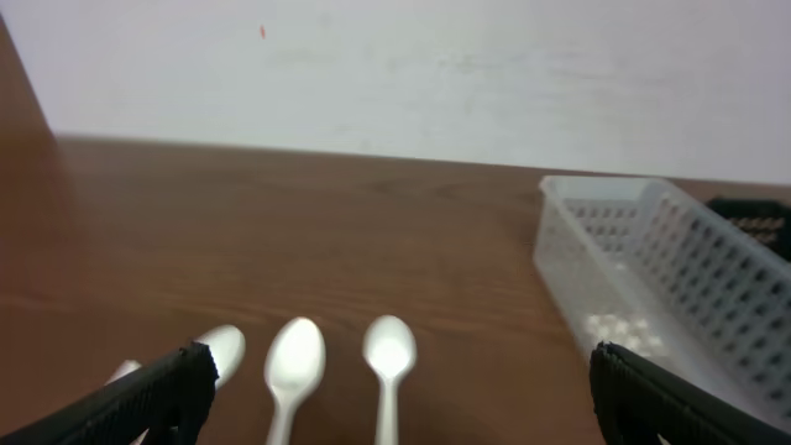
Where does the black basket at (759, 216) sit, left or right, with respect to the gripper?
right
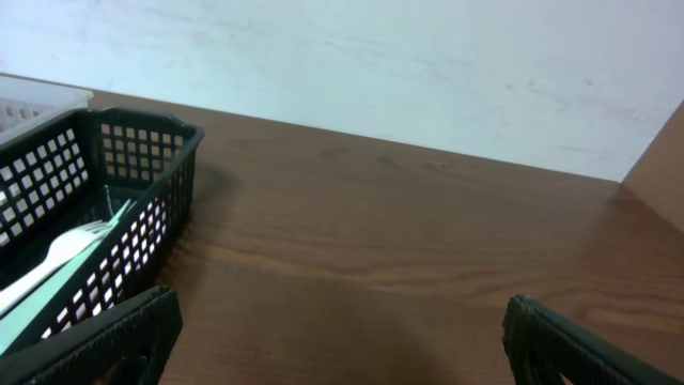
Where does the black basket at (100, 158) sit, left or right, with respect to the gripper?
left
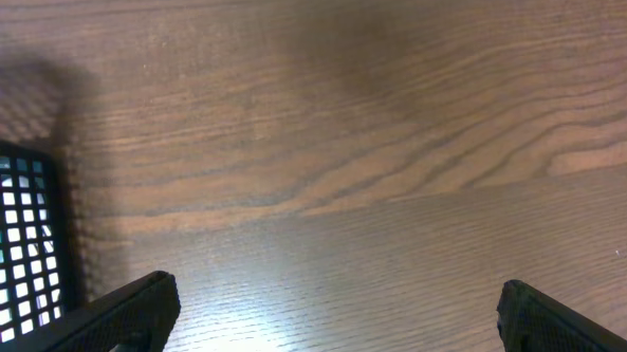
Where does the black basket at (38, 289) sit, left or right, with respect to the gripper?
left
